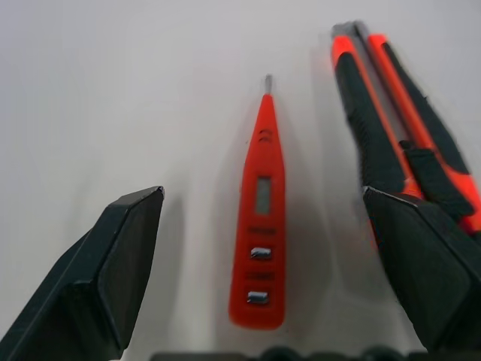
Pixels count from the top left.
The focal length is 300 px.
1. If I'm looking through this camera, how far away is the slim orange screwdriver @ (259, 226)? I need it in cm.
9.9 centimetres.
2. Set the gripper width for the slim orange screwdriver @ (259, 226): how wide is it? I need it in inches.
0.6 inches.
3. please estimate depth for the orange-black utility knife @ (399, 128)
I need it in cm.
12.8 centimetres.
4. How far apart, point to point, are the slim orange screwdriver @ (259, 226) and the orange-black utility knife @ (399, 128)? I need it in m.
0.079 metres.
